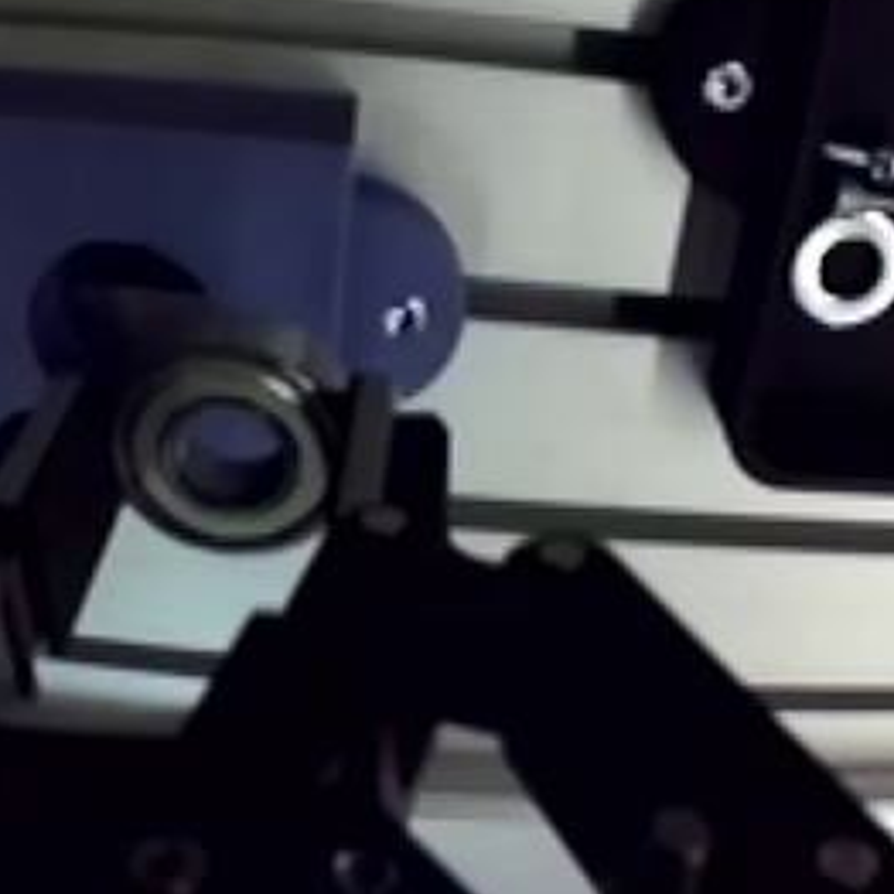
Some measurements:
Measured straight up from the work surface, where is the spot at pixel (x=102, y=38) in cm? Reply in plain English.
Its height is 0.0 centimeters.

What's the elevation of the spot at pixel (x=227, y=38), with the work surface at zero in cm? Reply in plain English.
Its height is 0.0 centimeters.

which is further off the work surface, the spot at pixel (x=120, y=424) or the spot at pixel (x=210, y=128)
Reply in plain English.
The spot at pixel (x=120, y=424) is higher.

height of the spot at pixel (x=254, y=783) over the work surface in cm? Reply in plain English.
It's 15.5 centimeters up.

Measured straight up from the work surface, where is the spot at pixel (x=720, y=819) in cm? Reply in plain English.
It's 15.5 centimeters up.

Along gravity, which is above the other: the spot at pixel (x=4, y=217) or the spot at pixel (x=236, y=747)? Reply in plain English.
It's the spot at pixel (x=236, y=747).

